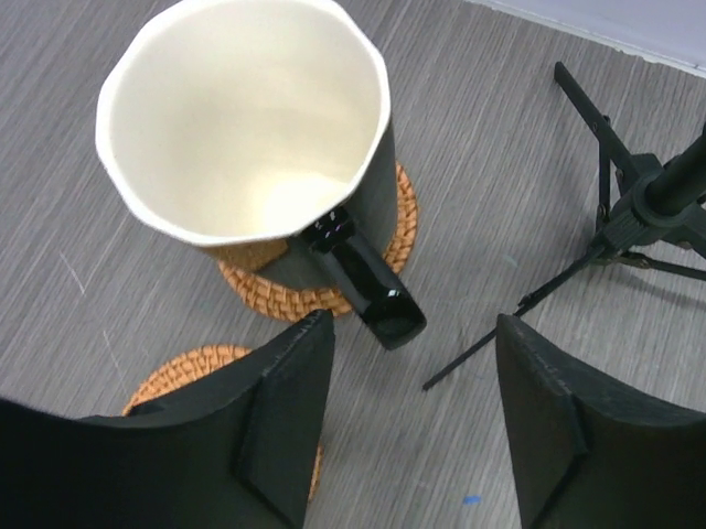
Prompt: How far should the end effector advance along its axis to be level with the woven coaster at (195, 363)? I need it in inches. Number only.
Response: 1.1

